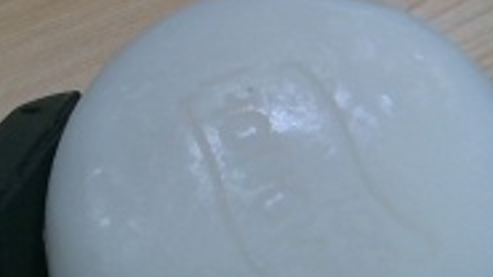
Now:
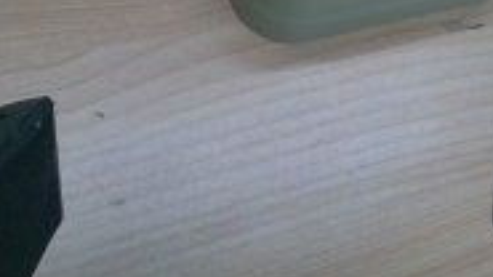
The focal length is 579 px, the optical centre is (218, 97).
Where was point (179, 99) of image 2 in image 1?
out of view
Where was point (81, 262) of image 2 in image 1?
out of view
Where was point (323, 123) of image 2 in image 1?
out of view
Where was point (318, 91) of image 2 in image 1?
out of view
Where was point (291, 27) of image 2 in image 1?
out of view
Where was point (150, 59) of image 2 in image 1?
out of view
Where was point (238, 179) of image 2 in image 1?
out of view
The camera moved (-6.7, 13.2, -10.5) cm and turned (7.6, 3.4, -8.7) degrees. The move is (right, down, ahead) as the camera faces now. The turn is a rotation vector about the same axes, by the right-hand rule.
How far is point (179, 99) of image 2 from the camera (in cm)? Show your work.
Same point in image 1: out of view, so can't triangulate
Depth by eye: about 19.3 cm
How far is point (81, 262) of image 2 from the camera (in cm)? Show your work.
Same point in image 1: out of view, so can't triangulate
Depth by eye: about 16.1 cm
